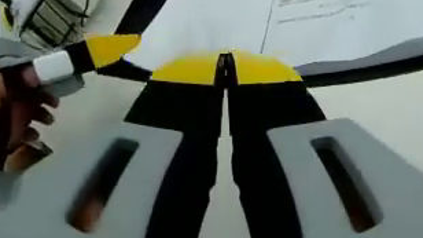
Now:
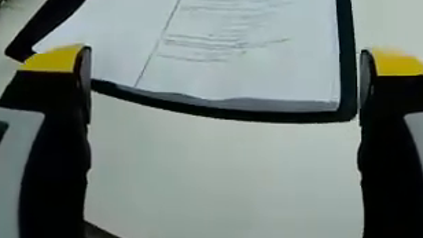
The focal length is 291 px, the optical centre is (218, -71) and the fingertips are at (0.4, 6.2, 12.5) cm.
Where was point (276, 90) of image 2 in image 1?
out of view
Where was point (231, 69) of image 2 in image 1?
[373, 12]
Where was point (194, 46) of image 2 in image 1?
out of view
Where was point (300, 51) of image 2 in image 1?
out of view
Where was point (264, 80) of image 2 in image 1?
[420, 12]
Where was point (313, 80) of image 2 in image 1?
out of view
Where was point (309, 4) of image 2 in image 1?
out of view
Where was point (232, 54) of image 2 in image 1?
out of view
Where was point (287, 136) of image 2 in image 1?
out of view
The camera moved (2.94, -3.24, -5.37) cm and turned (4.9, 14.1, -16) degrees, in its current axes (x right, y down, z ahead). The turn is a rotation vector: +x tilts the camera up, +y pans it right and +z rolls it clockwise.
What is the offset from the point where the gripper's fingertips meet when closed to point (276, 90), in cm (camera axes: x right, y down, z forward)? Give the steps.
Match in image 1: out of view, so can't triangulate
Depth ≈ 20.4 cm
Right of the camera ≈ 4.6 cm
Down from the camera ≈ 12.9 cm
From the fingertips = (right, down, depth) - fingertips = (4.6, 12.9, 20.4) - (0.4, 6.2, 12.5) = (4.2, 6.7, 7.9) cm
If I closed now, would that point be between the fingertips? no
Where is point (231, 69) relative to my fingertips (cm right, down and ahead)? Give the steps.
Match in image 1: (373, 12)
Lens distortion: too large to triangulate
Depth ≈ 23.8 cm
Right of the camera ≈ 1.1 cm
Down from the camera ≈ 12.5 cm
From the fingertips = (right, down, depth) - fingertips = (1.1, 12.5, 23.8) - (0.4, 6.2, 12.5) = (0.7, 6.3, 11.3) cm
If I closed now, would that point be between the fingertips? no
